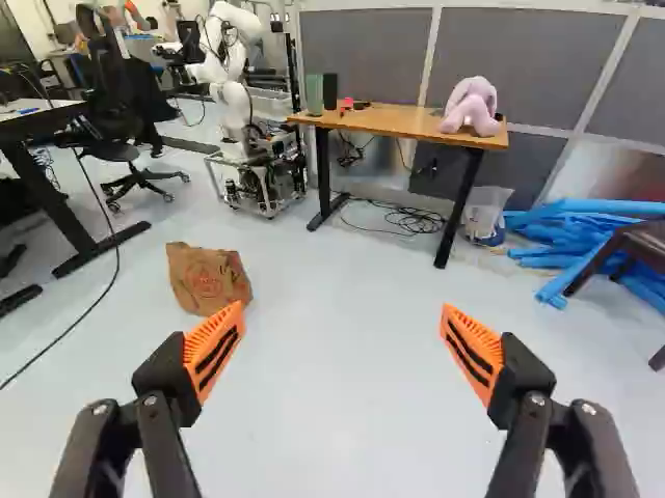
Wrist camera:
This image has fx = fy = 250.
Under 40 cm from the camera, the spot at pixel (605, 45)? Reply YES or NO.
NO.

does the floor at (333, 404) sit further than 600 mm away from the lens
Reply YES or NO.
YES.

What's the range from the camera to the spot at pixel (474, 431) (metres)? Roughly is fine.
0.84

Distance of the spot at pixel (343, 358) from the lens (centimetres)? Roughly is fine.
104

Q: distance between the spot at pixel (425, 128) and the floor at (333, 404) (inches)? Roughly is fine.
51

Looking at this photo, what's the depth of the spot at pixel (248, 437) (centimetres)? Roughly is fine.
82

